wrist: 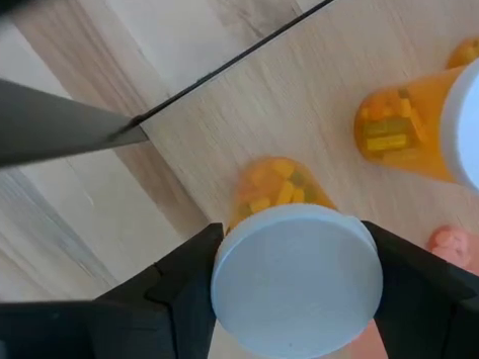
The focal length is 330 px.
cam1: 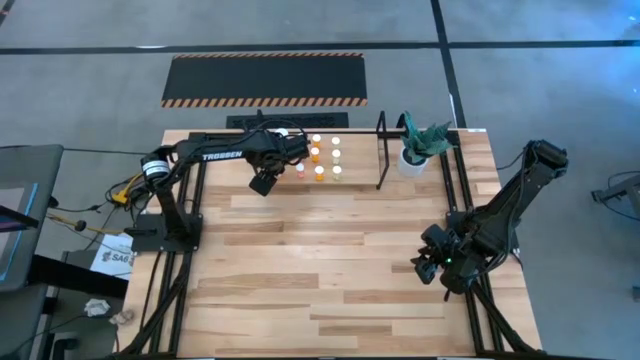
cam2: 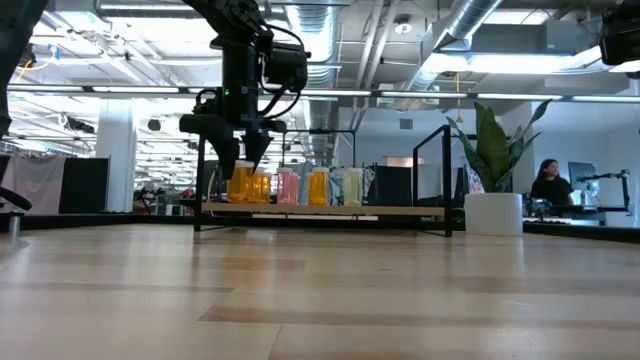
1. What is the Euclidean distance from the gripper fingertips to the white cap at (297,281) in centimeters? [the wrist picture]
3.4 centimetres
